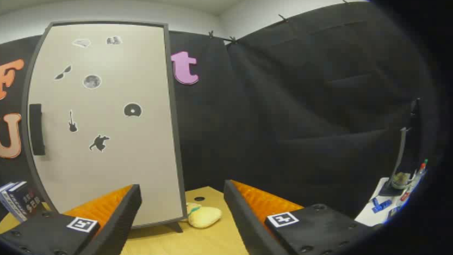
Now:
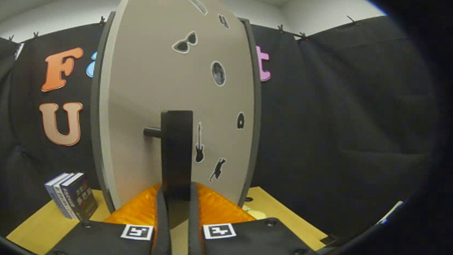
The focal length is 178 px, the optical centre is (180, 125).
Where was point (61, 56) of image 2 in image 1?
[4, 68]
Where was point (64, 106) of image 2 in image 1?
[5, 118]
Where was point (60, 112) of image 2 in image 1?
[1, 124]
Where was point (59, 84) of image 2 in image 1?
[0, 95]
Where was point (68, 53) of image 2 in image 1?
[11, 64]
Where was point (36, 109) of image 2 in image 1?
out of view
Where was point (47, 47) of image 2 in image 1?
out of view
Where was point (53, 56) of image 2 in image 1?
out of view
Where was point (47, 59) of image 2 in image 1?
out of view
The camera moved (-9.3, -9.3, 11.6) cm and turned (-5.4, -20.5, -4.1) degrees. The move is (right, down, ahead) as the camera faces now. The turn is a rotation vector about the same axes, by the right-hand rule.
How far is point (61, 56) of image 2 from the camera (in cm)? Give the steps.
In image 1: (4, 68)
Lens distortion: too large to triangulate
Depth by eye ≈ 85.0 cm
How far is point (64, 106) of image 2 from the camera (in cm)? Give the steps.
In image 1: (5, 118)
Lens distortion: too large to triangulate
Depth by eye ≈ 86.4 cm
